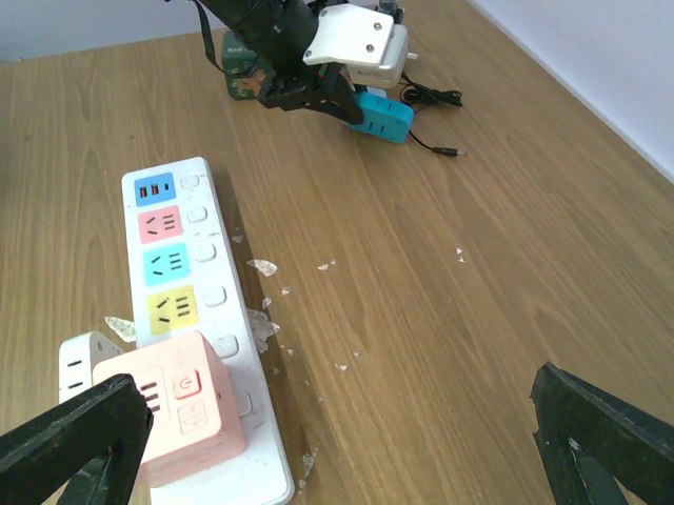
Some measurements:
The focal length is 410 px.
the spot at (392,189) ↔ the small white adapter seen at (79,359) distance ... 30.0 cm
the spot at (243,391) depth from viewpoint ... 26.9 cm
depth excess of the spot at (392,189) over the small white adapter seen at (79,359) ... 19.3 cm
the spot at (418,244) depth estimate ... 37.7 cm
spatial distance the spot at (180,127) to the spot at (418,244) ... 29.7 cm
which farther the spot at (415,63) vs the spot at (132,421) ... The spot at (415,63)
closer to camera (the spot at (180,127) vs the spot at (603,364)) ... The spot at (603,364)
